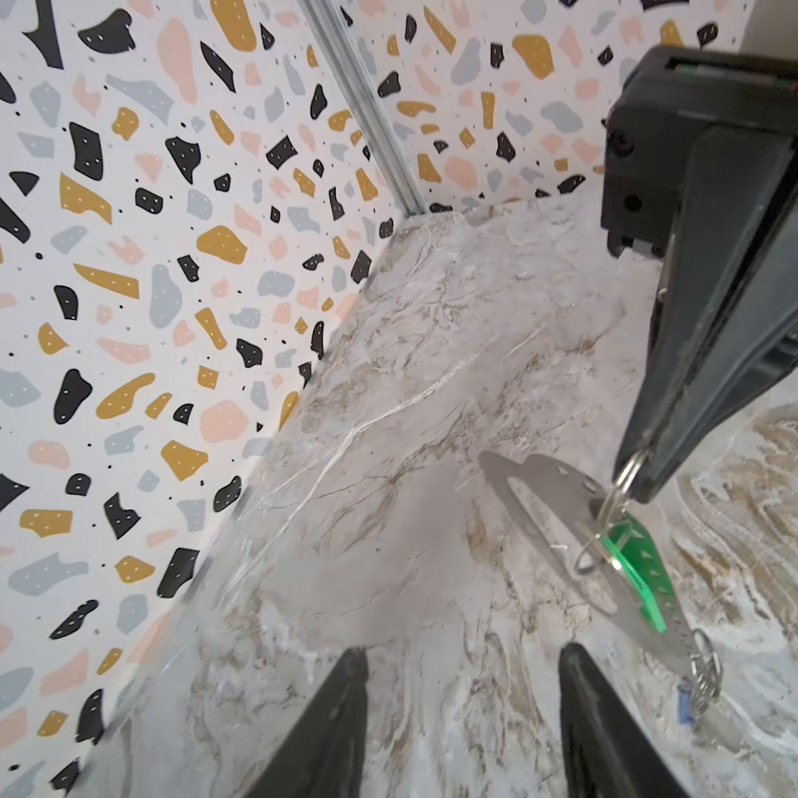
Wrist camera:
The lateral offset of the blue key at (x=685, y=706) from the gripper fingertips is 5.9 inches to the right.
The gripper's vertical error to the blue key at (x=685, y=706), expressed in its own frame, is 7.8 inches down.
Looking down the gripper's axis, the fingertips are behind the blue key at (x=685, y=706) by 4.7 inches.
